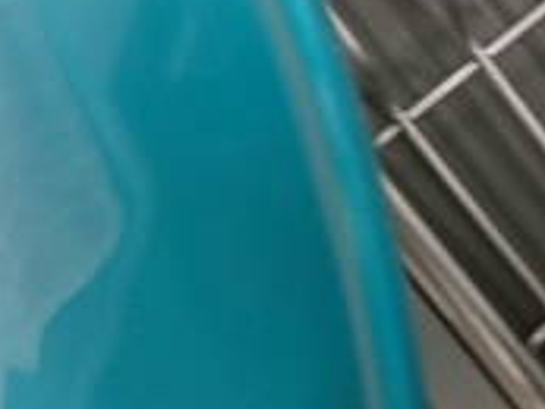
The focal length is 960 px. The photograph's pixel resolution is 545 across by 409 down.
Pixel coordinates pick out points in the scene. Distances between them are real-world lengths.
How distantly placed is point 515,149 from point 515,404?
0.103 m

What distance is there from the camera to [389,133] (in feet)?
1.013

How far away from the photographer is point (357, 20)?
0.309 meters

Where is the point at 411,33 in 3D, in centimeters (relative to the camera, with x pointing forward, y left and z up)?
(30.9, -4.5, 5.6)

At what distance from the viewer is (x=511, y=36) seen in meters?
0.307

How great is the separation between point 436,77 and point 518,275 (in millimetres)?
71

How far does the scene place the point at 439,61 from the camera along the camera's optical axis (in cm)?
31.0

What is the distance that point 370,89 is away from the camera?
1.019 ft

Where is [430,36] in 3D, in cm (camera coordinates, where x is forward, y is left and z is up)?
(30.9, -5.1, 5.5)

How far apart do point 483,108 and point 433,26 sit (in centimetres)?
3.1

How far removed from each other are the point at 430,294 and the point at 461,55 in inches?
4.15

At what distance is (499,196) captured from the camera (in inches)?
12.40

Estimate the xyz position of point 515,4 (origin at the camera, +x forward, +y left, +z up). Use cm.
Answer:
(30.7, -7.8, 6.5)

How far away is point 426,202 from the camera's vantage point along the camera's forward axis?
313 mm

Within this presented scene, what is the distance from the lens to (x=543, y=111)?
311 mm

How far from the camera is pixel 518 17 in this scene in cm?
30.7
